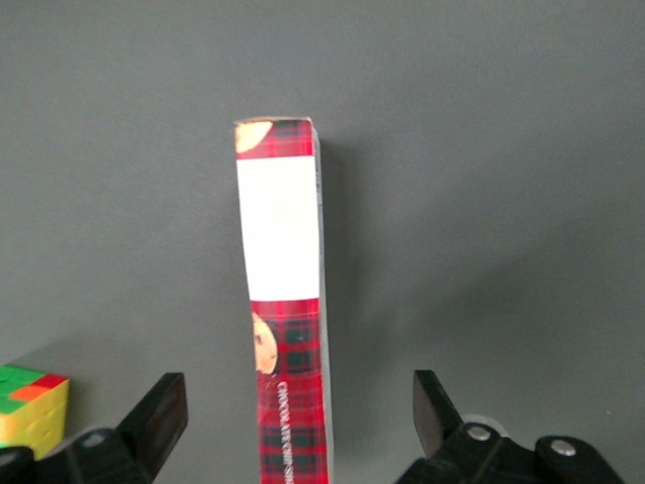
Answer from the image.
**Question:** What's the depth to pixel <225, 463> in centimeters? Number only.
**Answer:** 30.7

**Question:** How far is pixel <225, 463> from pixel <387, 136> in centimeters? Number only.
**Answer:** 27.8

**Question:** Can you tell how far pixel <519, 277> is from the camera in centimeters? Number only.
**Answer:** 27.6

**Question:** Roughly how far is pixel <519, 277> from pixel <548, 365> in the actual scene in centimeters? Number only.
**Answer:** 6.9

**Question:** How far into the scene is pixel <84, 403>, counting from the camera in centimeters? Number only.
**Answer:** 30.7

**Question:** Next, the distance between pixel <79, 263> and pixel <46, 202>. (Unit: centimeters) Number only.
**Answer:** 5.1

